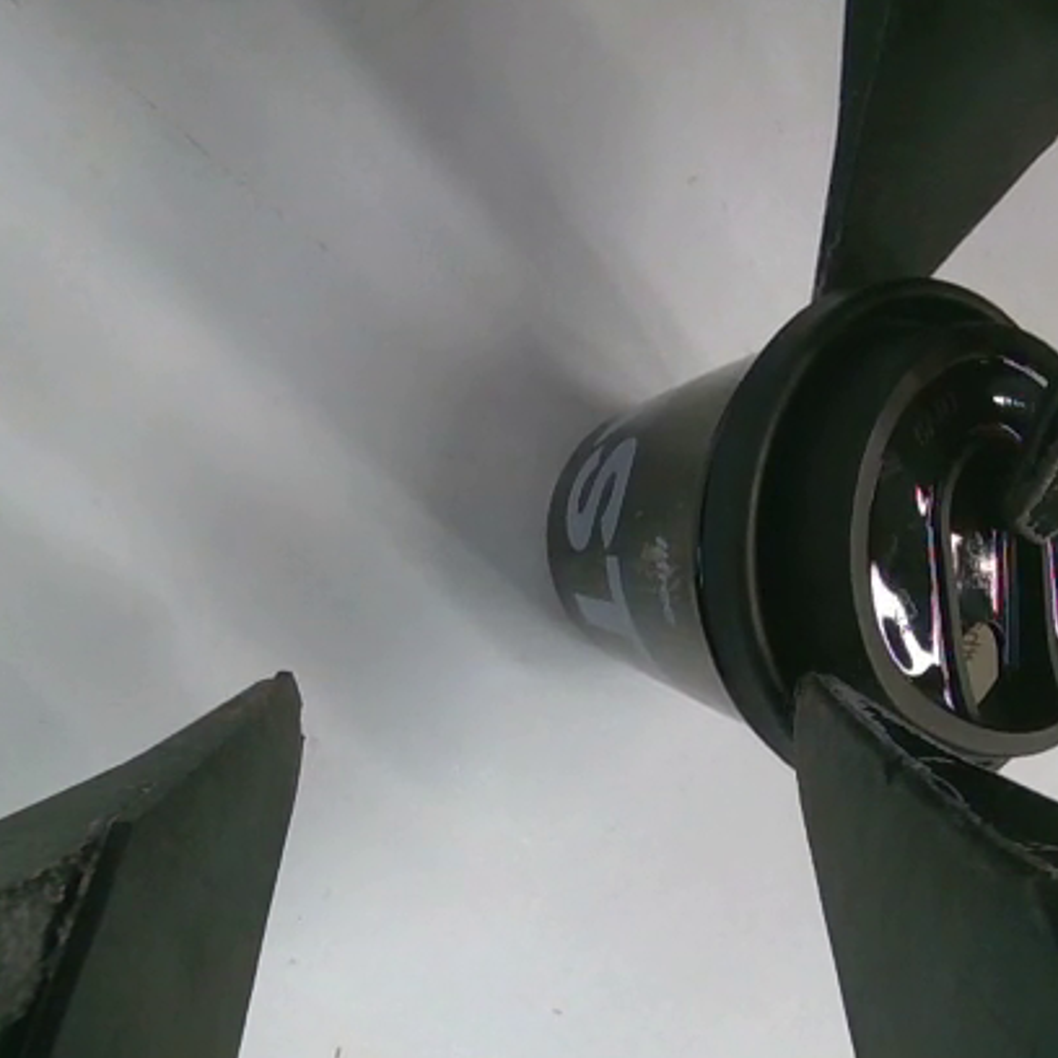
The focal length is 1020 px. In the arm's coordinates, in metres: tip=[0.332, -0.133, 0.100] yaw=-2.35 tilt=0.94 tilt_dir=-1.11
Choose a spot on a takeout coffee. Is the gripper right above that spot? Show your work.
Takeout coffee: pixel (649, 553)
Where the gripper would land: (387, 658)
Gap right in the picture ≈ 0.031 m
Gap up in the picture ≈ 0.023 m
Picture right, in the arm's axes = (cos(yaw), sin(yaw)) = (cos(-2.35), sin(-2.35)) = (-0.703, -0.711)
Picture up, in the arm's axes = (-sin(yaw), cos(yaw)) = (0.711, -0.703)
Move = gap right × picture right + gap up × picture up = 0.031 × (-0.703, -0.711) + 0.023 × (0.711, -0.703) = (-0.005, -0.038) m
Target = tip + move = (0.332, -0.133) + (-0.005, -0.038) = (0.327, -0.171) m
Distance to move = √((-0.005)² + (-0.038)²) = 0.038 m
Lined up (within 0.02 m)? 0.038 ≥ 0.02, so no
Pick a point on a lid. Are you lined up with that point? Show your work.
Lid: pixel (989, 566)
Where the gripper would land: (387, 658)
Gap right in the picture ≈ 0.074 m
Gap up in the picture ≈ 0.020 m
Picture right, in the arm's axes = (cos(yaw), sin(yaw)) = (cos(-2.35), sin(-2.35)) = (-0.703, -0.711)
Picture up, in the arm's axes = (-sin(yaw), cos(yaw)) = (0.711, -0.703)
Move = gap right × picture right + gap up × picture up = 0.074 × (-0.703, -0.711) + 0.020 × (0.711, -0.703) = (-0.038, -0.067) m
Target = tip + move = (0.332, -0.133) + (-0.038, -0.067) = (0.294, -0.200) m
Distance to move = √((-0.038)² + (-0.067)²) = 0.077 m
Lined up (within 0.02 m)? 0.077 ≥ 0.02, so no
